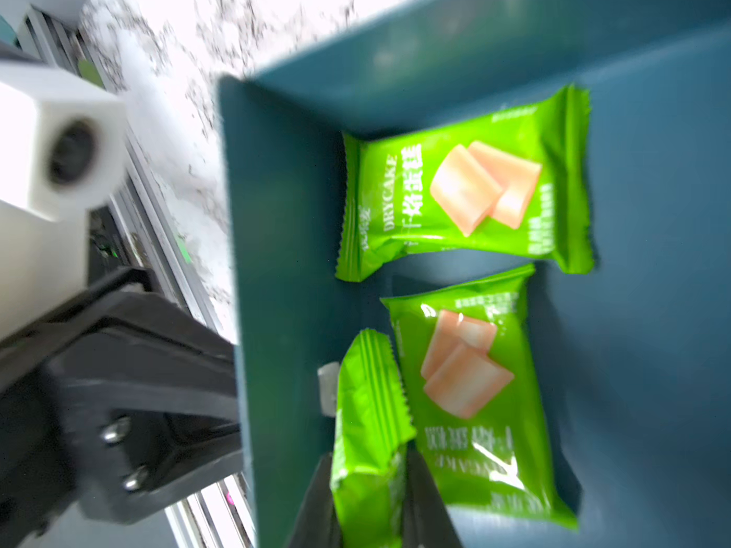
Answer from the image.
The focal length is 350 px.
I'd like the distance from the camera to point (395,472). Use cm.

About 7.2 centimeters from the camera.

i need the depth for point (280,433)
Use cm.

10.2 centimeters, roughly.

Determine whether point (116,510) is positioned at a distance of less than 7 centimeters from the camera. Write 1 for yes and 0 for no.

0

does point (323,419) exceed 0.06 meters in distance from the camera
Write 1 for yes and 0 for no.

1

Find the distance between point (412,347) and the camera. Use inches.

4.8 inches.

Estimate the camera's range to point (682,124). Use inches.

Maybe 3.9 inches.

